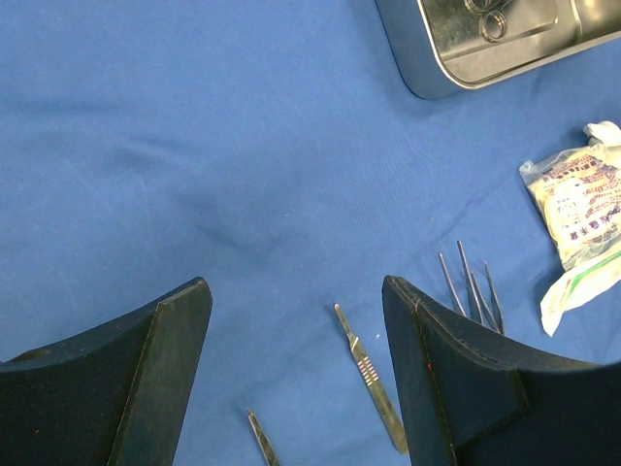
Question: Q: lateral offset of the packet at pixel <574, 184> from the end effector's fingertips. In centimeters, please. Format: JSON Positive means right.
Answer: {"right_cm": 22.4}

Question: What's the distance to the packet at pixel <574, 184> from the camera position (centimeters)? Format: JSON
Answer: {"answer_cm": 31.0}

